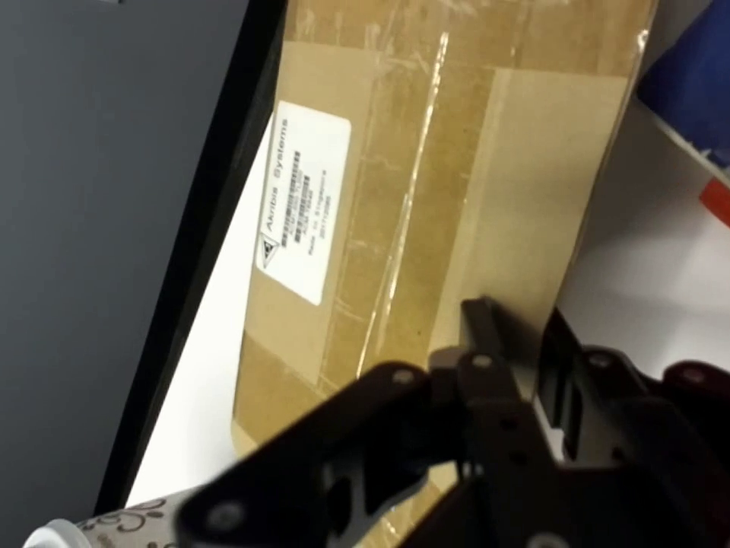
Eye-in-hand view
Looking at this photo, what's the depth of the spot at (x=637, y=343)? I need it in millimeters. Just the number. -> 202
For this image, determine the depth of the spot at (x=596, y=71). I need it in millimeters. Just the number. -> 130
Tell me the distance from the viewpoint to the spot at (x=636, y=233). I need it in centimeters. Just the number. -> 19.9
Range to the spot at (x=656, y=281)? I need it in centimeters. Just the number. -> 19.6
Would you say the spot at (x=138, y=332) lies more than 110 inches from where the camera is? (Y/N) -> N.
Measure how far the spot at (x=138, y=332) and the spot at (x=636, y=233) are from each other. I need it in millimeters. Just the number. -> 2074
